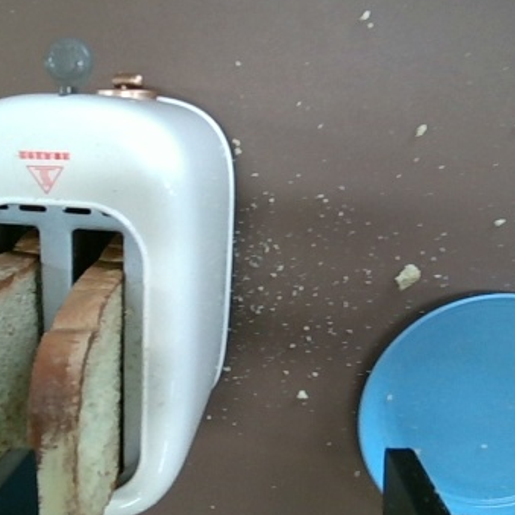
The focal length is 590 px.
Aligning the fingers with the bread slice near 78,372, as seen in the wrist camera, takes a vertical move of 0.007 metres up.
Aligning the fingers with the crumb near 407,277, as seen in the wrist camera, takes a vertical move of 0.011 metres up.
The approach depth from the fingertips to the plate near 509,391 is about 0.267 metres.
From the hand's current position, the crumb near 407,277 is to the right.
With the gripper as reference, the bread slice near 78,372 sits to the left.
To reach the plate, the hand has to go right.
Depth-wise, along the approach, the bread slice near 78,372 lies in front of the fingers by 0.058 metres.
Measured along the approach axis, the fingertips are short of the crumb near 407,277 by 0.268 metres.
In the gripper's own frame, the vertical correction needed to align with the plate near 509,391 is 0.075 metres down.
